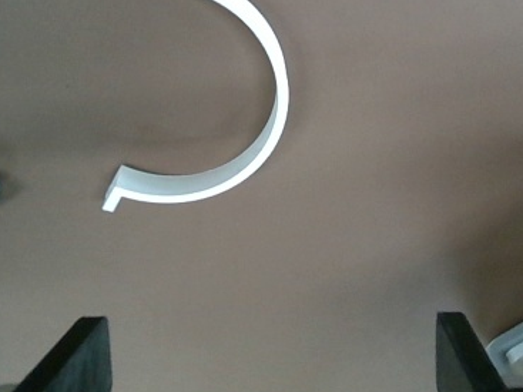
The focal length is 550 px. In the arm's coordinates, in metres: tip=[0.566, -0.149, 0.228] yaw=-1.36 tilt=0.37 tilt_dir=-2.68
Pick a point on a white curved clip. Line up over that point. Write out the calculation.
White curved clip: at (140, 186)
Spot straight below the gripper: (260, 63)
Offset right in the picture ≈ -0.090 m
Offset up in the picture ≈ -0.082 m
Picture right, in the arm's axes = (cos(yaw), sin(yaw)) = (cos(-1.36), sin(-1.36)) = (0.209, -0.978)
Picture up, in the arm's axes = (-sin(yaw), cos(yaw)) = (0.978, 0.209)
Move = offset right · picture right + offset up · picture up = -0.090 · (0.209, -0.978) + (-0.082) · (0.978, 0.209) = (-0.099, 0.071) m
New position = tip + move = (0.566, -0.149) + (-0.099, 0.071) = (0.467, -0.078) m
Length of the move = √((-0.099)² + 0.071²) = 0.122 m
Lined up to begin with (within 0.02 m)? 0.122 ≥ 0.02, so no
